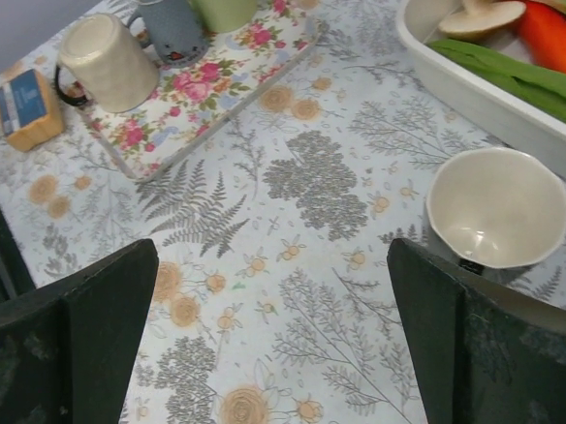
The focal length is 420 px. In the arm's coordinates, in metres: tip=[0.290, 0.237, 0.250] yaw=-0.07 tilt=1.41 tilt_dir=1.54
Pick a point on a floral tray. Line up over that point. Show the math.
Floral tray: at (148, 136)
Spot straight below the gripper: (335, 358)
Gap right in the picture ~ -0.203 m
Gap up in the picture ~ 0.256 m
Picture right, in the arm's axes = (cos(yaw), sin(yaw)) = (cos(-0.07), sin(-0.07)) = (0.998, -0.070)
Picture up, in the arm's axes = (-sin(yaw), cos(yaw)) = (0.070, 0.998)
Move = gap right * picture right + gap up * picture up = -0.203 * (0.998, -0.070) + 0.256 * (0.070, 0.998) = (-0.185, 0.270) m
New position = tip + move = (0.290, 0.237) + (-0.185, 0.270) = (0.105, 0.507) m
Length of the move = sqrt((-0.185)**2 + 0.270**2) = 0.327 m
Lined up before the move (within 0.02 m)? 0.327 >= 0.02, so no
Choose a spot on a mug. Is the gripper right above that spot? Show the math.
Mug: at (103, 56)
Spot straight below the gripper: (335, 358)
Gap right in the picture ~ -0.225 m
Gap up in the picture ~ 0.307 m
Picture right, in the arm's axes = (cos(yaw), sin(yaw)) = (cos(-0.07), sin(-0.07)) = (0.998, -0.070)
Picture up, in the arm's axes = (-sin(yaw), cos(yaw)) = (0.070, 0.998)
Move = gap right * picture right + gap up * picture up = -0.225 * (0.998, -0.070) + 0.307 * (0.070, 0.998) = (-0.203, 0.322) m
New position = tip + move = (0.290, 0.237) + (-0.203, 0.322) = (0.087, 0.559) m
Length of the move = sqrt((-0.203)**2 + 0.322**2) = 0.381 m
Lined up (within 0.02 m)? 0.381 >= 0.02, so no
